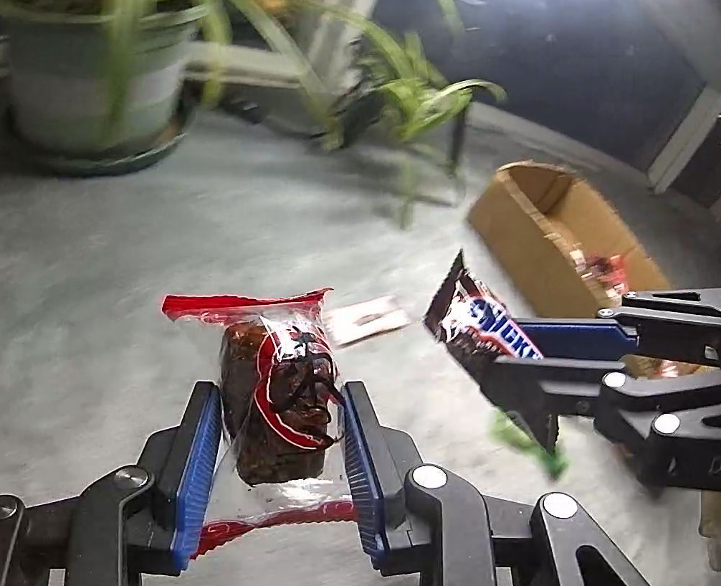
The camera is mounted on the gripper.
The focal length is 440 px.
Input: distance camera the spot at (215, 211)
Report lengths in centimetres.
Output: It's about 27.6cm away.
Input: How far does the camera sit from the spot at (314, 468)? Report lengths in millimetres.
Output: That's 110mm.
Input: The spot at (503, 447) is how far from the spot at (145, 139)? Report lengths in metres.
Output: Approximately 0.312m.
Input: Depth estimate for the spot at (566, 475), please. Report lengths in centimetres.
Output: Maybe 26.0cm.
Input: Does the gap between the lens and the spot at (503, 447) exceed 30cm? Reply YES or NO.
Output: NO
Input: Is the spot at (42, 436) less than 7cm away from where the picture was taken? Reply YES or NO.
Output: NO
